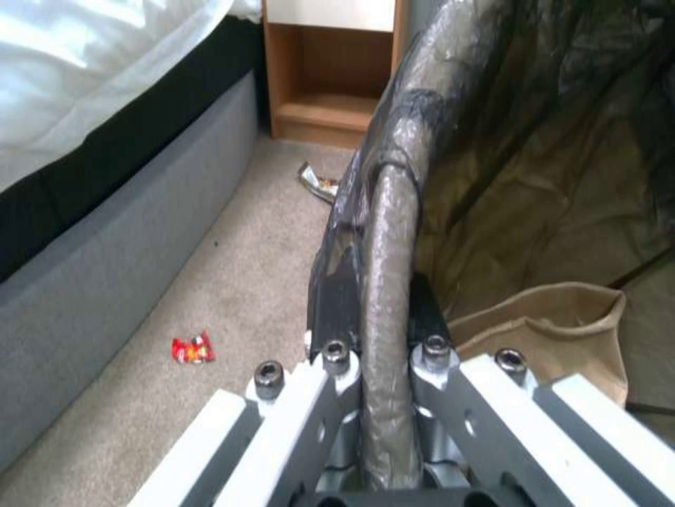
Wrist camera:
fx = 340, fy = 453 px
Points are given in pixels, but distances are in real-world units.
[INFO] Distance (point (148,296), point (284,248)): 30 centimetres.
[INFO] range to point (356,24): 96 centimetres.
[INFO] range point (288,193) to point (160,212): 39 centimetres.
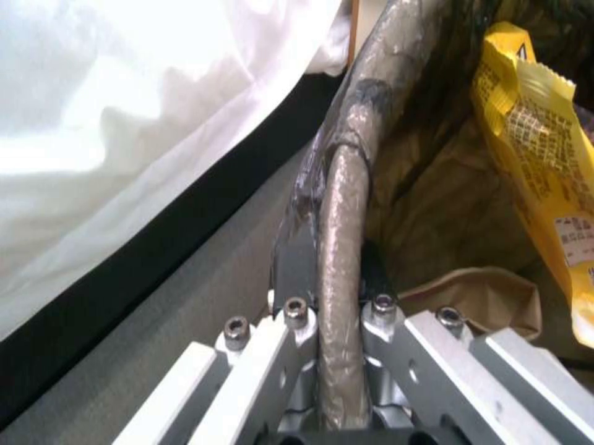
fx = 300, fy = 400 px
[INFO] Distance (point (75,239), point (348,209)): 21 centimetres.
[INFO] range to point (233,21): 26 centimetres.
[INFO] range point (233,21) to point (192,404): 25 centimetres.
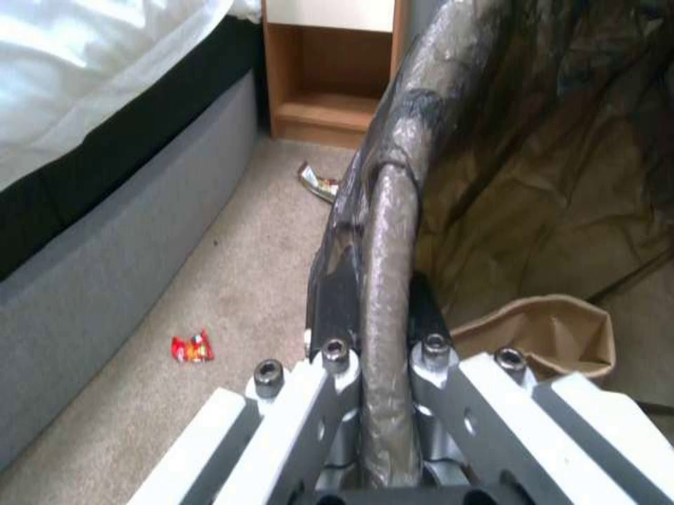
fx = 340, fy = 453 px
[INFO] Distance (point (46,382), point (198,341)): 22 centimetres.
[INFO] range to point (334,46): 127 centimetres.
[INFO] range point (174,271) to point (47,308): 27 centimetres.
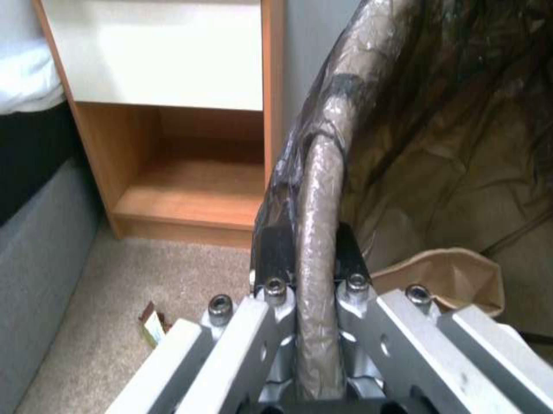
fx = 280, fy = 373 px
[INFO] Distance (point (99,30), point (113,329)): 41 centimetres.
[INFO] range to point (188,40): 44 centimetres.
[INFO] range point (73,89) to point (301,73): 53 centimetres.
